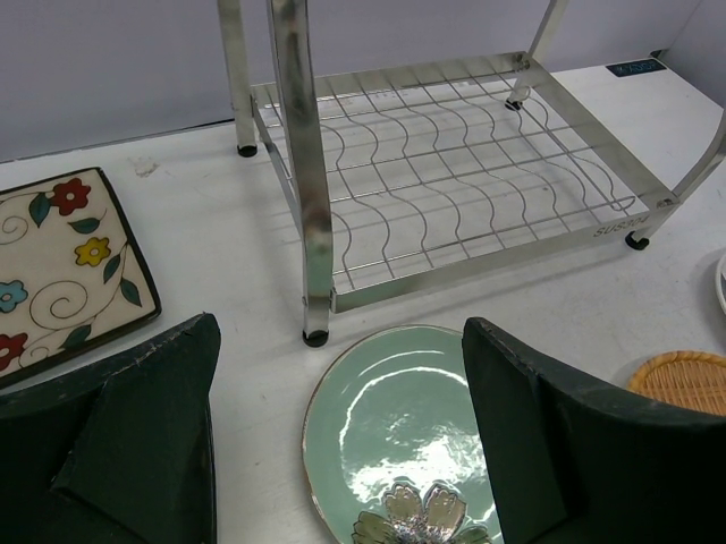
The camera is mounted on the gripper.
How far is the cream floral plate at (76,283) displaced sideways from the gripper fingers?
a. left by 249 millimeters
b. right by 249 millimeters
a.
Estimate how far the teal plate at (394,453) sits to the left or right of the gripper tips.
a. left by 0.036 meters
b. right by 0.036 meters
b.
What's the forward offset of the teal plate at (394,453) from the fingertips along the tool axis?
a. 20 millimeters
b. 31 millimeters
b.
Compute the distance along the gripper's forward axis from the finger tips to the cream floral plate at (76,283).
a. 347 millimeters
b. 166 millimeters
b.
